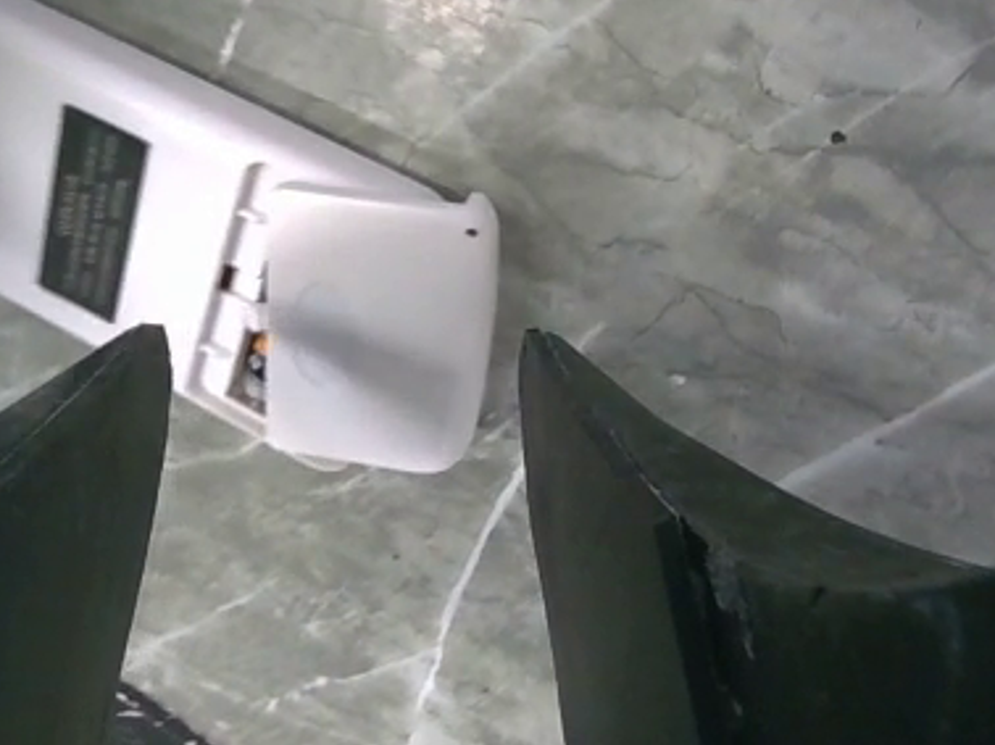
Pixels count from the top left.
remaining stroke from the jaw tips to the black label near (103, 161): 36 mm
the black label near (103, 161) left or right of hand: left
